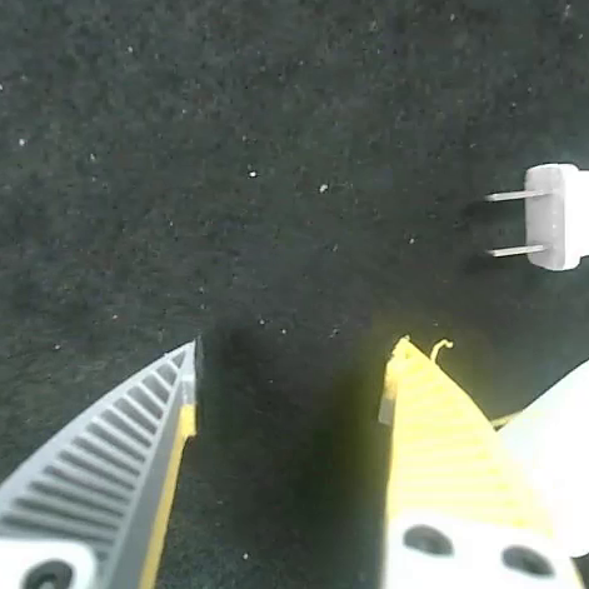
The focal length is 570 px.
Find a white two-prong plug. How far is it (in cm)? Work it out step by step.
Position in the image: (579, 210)
Endpoints: (578, 169), (578, 263)
Span in the image = 263 - 169 = 94 px
Physical span ~ 2.1 cm
Distance from the camera = focal length * physical span / span in the image = 570 * 2.1 / 94 = 12.7 cm
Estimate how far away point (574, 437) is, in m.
0.136
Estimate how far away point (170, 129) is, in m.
0.127
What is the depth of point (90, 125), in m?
0.125
